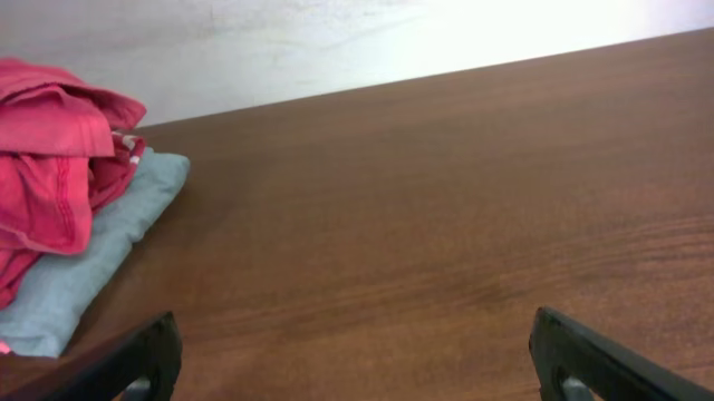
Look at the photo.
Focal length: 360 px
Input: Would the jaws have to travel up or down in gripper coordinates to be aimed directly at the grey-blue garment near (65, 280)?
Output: down
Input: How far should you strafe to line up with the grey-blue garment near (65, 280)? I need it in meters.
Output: 0.226 meters left
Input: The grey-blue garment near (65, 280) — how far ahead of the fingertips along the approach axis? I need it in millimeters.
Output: approx. 150 millimeters
